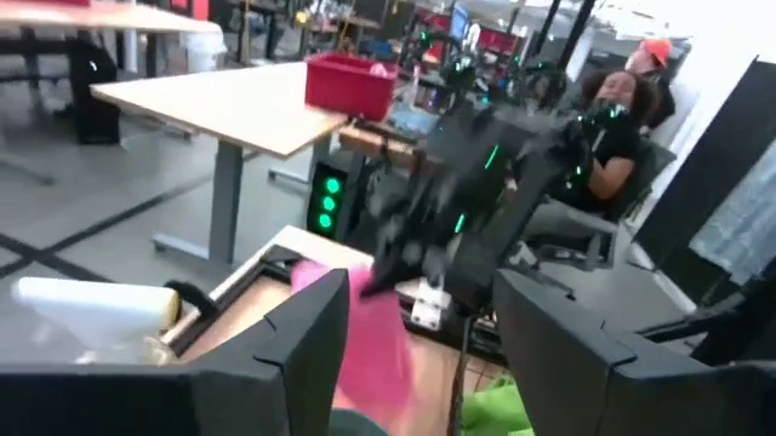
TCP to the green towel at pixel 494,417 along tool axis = 26.9 cm
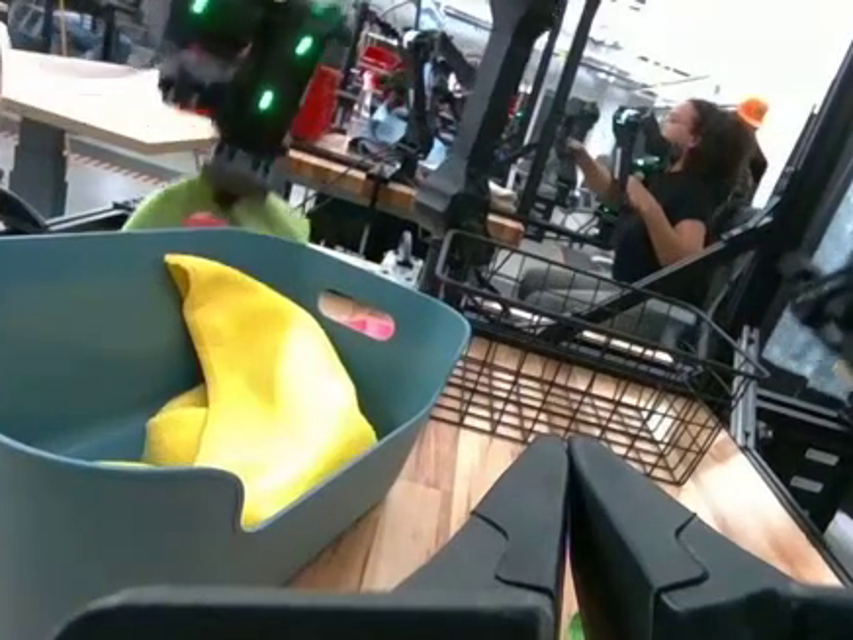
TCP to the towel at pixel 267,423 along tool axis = 22.0 cm
